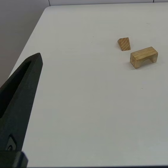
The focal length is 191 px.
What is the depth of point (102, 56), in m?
0.497
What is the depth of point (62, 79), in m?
0.441
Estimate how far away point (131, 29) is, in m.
0.591
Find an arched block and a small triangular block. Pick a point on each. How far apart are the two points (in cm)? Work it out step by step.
Arched block: at (143, 57), depth ≈ 44.6 cm
Small triangular block: at (124, 44), depth ≈ 51.2 cm
Difference in the image plane ≈ 5.4 cm
Depth difference = 51.2 - 44.6 = 6.6 cm
Straight-line distance = √(difference in the image plane² + depth difference²) = √(5.4² + 6.6²) = 8.5 cm
